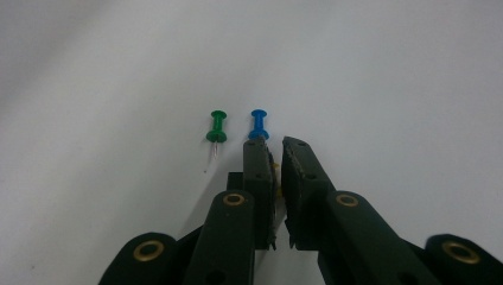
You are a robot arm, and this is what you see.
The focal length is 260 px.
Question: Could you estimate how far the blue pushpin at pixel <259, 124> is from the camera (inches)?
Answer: about 4.7 in

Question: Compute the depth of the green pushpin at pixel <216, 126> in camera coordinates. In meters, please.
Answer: about 0.117 m

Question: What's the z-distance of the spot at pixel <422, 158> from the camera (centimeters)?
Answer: about 12.0 cm

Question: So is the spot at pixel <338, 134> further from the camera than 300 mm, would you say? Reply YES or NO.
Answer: NO

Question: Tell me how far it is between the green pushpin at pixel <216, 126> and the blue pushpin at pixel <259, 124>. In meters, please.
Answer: about 0.019 m

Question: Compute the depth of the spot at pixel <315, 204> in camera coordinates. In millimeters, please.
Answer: about 75 mm

